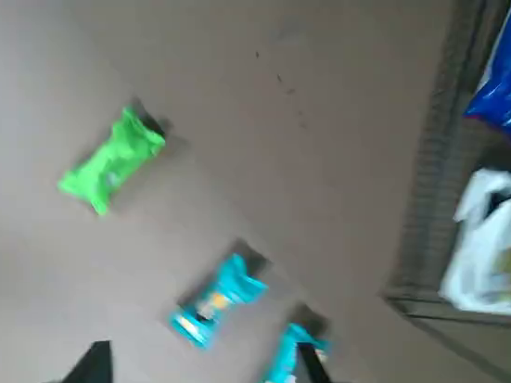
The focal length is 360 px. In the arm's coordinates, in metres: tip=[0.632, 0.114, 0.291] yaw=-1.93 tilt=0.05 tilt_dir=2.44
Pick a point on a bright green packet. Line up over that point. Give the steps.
Bright green packet: pixel (133, 144)
Spot straight below the gripper: (223, 230)
Error right in the picture ≈ -0.098 m
Error up in the picture ≈ 0.102 m
Picture right, in the arm's axes = (cos(yaw), sin(yaw)) = (cos(-1.93), sin(-1.93)) = (-0.352, -0.936)
Picture up, in the arm's axes = (-sin(yaw), cos(yaw)) = (0.936, -0.352)
Move = error right × picture right + error up × picture up = -0.098 × (-0.352, -0.936) + 0.102 × (0.936, -0.352) = (0.130, 0.056) m
Target = tip + move = (0.632, 0.114) + (0.130, 0.056) = (0.762, 0.170) m
Distance to move = √(0.130² + 0.056²) = 0.142 m
Lined up to begin with (within 0.02 m)? 0.142 ≥ 0.02, so no
